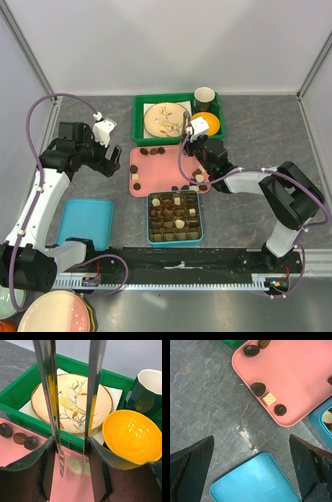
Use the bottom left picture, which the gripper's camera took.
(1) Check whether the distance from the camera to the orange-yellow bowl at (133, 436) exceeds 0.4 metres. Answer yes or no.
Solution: no
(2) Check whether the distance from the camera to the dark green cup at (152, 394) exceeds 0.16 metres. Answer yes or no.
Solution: yes
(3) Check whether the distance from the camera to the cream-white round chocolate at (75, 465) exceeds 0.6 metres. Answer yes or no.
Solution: no
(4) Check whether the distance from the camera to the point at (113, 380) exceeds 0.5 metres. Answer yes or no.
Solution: no
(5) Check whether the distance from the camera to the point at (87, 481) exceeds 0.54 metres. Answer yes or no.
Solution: no
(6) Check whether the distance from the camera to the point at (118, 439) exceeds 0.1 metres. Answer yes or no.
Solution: yes
